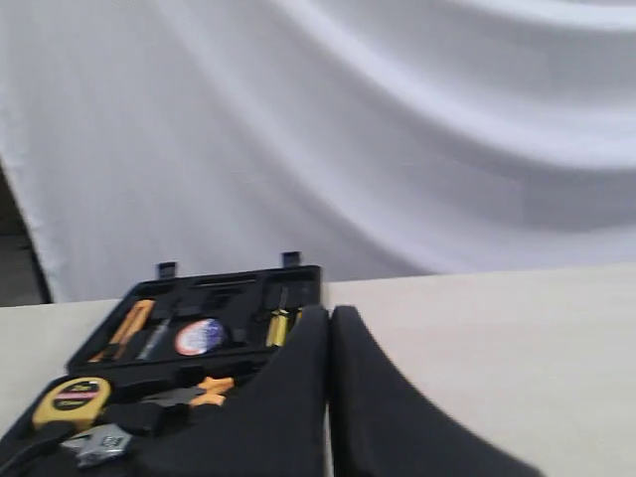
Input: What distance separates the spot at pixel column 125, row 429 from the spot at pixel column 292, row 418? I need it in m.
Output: 0.405m or so.
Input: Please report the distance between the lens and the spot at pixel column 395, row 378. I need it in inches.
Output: About 3.3in.
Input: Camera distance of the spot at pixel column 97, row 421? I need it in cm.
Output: 42.8cm from the camera.
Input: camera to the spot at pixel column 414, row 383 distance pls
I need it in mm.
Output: Approximately 457mm.
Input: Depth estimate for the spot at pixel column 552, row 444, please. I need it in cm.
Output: About 37.4cm.
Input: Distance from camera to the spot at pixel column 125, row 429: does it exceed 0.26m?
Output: Yes
